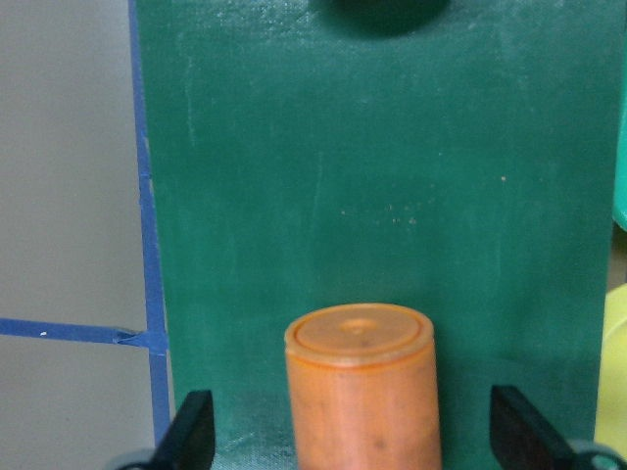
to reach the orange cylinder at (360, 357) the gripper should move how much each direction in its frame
That's 0 mm to the right, 27 mm up and 30 mm back.
